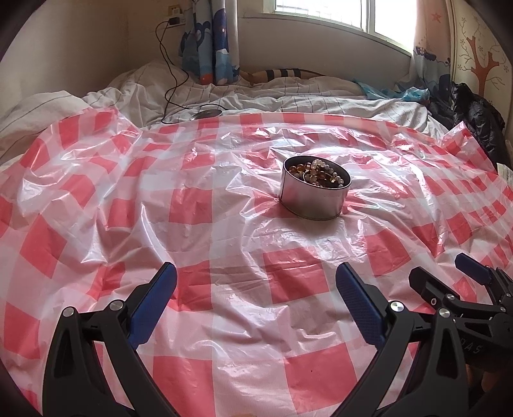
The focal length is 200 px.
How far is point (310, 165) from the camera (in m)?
0.271
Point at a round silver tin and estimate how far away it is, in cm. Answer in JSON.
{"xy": [316, 199], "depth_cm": 23.6}
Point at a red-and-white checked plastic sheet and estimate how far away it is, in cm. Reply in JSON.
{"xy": [192, 208], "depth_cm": 24.7}
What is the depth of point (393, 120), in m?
0.571
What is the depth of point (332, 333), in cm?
14.0
